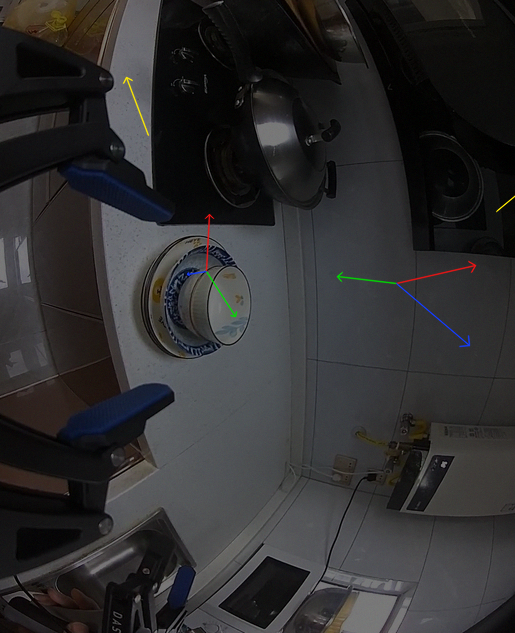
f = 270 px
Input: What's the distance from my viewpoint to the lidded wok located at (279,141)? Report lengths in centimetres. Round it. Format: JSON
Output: {"result_cm": 36}
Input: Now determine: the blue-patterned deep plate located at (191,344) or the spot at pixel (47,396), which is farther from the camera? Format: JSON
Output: {"result": "spot at pixel (47,396)"}
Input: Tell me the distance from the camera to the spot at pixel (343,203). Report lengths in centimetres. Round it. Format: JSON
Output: {"result_cm": 64}
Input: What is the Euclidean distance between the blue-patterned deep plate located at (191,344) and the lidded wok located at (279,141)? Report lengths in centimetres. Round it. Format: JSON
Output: {"result_cm": 35}
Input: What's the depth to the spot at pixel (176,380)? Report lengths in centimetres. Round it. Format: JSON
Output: {"result_cm": 44}
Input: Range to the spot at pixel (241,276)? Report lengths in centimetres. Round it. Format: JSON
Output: {"result_cm": 39}
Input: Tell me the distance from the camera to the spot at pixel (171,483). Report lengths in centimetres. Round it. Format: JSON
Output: {"result_cm": 44}
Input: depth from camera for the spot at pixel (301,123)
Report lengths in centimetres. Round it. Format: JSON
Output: {"result_cm": 37}
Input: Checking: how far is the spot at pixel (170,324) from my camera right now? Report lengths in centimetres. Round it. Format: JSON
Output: {"result_cm": 36}
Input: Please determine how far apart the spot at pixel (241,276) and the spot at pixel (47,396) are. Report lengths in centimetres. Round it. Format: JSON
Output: {"result_cm": 82}
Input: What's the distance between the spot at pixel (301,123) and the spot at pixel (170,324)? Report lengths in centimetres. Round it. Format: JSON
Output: {"result_cm": 40}
